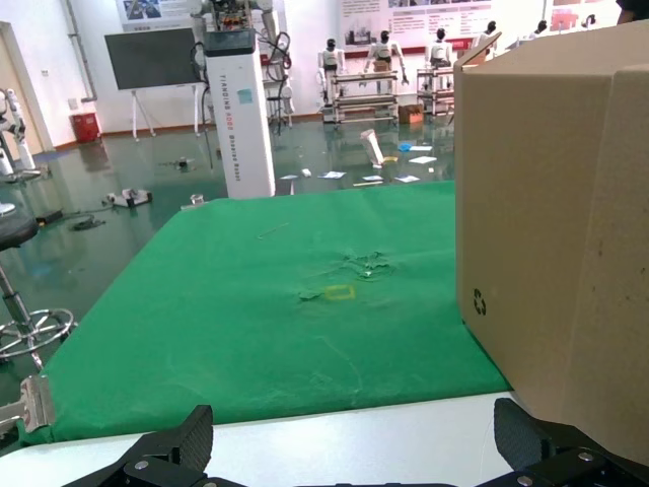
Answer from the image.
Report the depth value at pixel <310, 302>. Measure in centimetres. Pixel <310, 302> sits about 45.1 cm away.
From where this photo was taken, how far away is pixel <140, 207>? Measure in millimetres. Approximately 3194 mm.
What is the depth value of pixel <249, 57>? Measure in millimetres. I'd estimate 2086 mm.
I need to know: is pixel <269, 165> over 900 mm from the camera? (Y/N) Y
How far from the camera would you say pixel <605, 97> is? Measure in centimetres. It's about 17.4 cm away.
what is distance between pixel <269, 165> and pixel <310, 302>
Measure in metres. Looks like 2.014 m.
